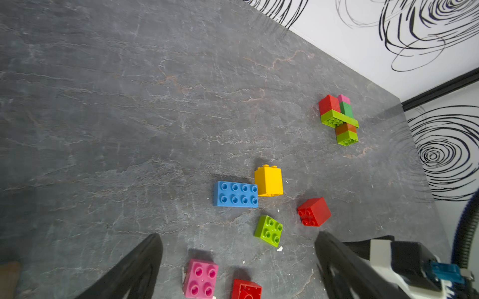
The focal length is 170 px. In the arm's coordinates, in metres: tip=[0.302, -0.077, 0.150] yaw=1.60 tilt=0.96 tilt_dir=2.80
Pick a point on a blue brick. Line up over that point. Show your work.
Blue brick: at (233, 194)
Spot straight below the gripper: (187, 234)
Gap right in the image ~ 0.053 m
Gap up in the image ~ 0.046 m
Image right, in the arm's axes = (cos(yaw), sin(yaw)) = (cos(1.60), sin(1.60)) = (-0.029, 1.000)
Image up, in the arm's axes = (-sin(yaw), cos(yaw)) = (-1.000, -0.029)
Move = gap right * image right + gap up * image up = 0.053 * (-0.029, 1.000) + 0.046 * (-1.000, -0.029) = (-0.048, 0.052) m
New position = tip + move = (0.302, -0.077) + (-0.048, 0.052) = (0.254, -0.025) m
Distance to move = sqrt((-0.048)**2 + 0.052**2) = 0.071 m
Lined up to begin with (within 0.02 m)? 0.071 >= 0.02, so no
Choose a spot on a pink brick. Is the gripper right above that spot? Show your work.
Pink brick: at (200, 279)
Spot straight below the gripper: (187, 234)
Gap right in the image ~ 0.015 m
Gap up in the image ~ -0.042 m
Image right, in the arm's axes = (cos(yaw), sin(yaw)) = (cos(1.60), sin(1.60)) = (-0.029, 1.000)
Image up, in the arm's axes = (-sin(yaw), cos(yaw)) = (-1.000, -0.029)
Move = gap right * image right + gap up * image up = 0.015 * (-0.029, 1.000) + (-0.042) * (-1.000, -0.029) = (0.042, 0.016) m
New position = tip + move = (0.302, -0.077) + (0.042, 0.016) = (0.344, -0.061) m
Distance to move = sqrt(0.042**2 + 0.016**2) = 0.045 m
Lined up (within 0.02 m)? 0.045 >= 0.02, so no
